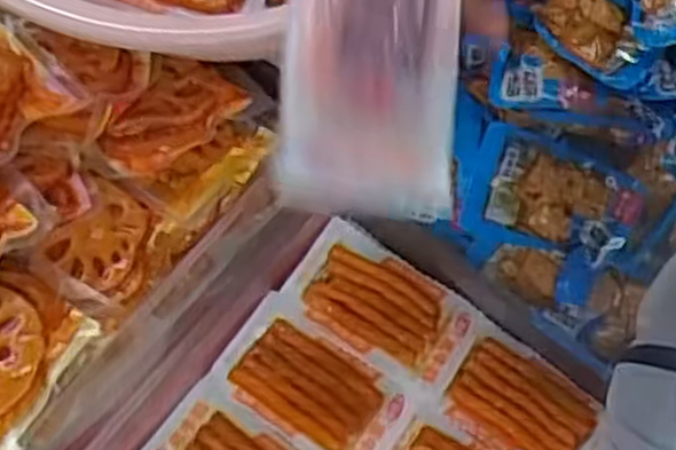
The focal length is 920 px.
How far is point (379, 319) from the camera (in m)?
0.570
